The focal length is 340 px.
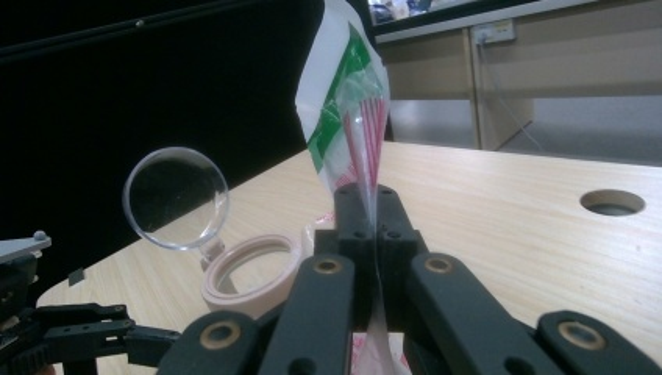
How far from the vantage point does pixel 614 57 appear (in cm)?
119.9

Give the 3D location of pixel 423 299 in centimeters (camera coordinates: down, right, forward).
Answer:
(2.1, 1.8, 6.3)

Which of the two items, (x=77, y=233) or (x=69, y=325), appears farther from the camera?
(x=77, y=233)

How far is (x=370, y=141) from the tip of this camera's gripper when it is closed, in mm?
23

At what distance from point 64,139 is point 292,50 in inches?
32.45

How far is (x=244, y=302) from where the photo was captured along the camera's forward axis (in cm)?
21.6

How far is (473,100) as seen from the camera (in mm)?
1657

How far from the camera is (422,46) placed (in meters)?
1.73

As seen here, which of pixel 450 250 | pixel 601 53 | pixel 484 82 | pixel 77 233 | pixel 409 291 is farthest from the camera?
pixel 484 82

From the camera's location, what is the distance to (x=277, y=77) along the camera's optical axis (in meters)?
1.32

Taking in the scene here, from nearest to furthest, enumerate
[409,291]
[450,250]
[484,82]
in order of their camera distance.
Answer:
[409,291]
[450,250]
[484,82]

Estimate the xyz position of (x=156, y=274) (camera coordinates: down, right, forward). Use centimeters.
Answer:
(11.8, -23.5, 45.9)

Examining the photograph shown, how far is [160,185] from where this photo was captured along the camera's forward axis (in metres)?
0.26

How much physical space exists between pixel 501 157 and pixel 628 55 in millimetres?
1136

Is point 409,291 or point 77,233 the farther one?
point 77,233

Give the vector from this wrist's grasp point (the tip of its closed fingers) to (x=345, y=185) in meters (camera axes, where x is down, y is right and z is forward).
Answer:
(-0.007, -0.003, 0.006)

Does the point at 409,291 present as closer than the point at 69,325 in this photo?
Yes

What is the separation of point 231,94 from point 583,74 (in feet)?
4.37

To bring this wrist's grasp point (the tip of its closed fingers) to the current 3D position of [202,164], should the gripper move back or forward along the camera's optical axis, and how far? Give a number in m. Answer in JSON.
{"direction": "forward", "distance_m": 0.162}

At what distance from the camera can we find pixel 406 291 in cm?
7.1

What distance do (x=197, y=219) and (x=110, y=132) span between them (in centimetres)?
100.2

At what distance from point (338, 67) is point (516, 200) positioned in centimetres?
33.7

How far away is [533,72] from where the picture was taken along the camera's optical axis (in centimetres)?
142.2

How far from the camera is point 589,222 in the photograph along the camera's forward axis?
1.044ft

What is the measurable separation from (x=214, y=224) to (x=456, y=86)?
1.70 m

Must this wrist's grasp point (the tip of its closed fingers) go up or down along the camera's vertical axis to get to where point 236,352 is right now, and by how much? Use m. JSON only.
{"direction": "down", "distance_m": 0.019}

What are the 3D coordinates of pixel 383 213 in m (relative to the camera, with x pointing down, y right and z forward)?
(0.007, 0.014, 0.092)
